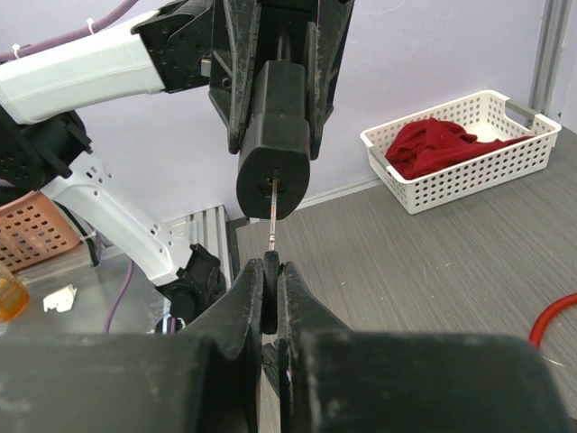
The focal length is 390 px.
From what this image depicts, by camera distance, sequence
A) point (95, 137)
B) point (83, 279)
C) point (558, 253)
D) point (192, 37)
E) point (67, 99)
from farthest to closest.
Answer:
1. point (83, 279)
2. point (95, 137)
3. point (558, 253)
4. point (67, 99)
5. point (192, 37)

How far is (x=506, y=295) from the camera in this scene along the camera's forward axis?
1.817ft

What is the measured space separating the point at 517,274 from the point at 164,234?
507mm

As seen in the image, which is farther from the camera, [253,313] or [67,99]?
[67,99]

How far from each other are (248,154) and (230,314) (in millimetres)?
72

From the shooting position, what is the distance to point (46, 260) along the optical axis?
884 mm

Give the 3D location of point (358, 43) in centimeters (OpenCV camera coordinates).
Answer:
(12.8, -31.7, 72.2)

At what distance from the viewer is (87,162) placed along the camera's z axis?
44.9cm

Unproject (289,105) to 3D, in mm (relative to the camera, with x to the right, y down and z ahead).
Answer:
(0, -43, 152)

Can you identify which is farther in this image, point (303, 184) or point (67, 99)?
point (67, 99)

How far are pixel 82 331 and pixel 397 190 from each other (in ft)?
2.077

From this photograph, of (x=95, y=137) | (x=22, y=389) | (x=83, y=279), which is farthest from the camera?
(x=83, y=279)

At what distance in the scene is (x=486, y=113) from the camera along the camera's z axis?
840 mm

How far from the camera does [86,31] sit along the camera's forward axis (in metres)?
0.335

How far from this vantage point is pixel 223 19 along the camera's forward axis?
0.206 m

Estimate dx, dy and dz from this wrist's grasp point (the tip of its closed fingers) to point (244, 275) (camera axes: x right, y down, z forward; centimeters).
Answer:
(-0.7, -0.1, -2.6)

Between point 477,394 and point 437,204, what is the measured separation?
728mm

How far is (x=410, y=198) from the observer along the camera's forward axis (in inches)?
27.03

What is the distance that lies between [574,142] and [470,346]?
0.916 meters

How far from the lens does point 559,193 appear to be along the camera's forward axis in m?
0.673

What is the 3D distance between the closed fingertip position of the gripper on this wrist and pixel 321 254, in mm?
557

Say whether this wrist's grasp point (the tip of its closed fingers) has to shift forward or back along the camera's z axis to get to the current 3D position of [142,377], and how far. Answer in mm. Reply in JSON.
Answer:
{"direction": "back", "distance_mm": 118}

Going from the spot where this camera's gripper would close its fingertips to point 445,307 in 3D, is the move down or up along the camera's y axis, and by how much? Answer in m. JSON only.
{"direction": "down", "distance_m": 0.110}

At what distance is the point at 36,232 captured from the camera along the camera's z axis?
2.716 ft

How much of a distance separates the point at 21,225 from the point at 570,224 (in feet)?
3.369

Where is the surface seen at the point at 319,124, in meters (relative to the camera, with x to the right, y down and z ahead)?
(0.013, -0.040, 0.171)

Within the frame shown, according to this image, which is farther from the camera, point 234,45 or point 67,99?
point 67,99
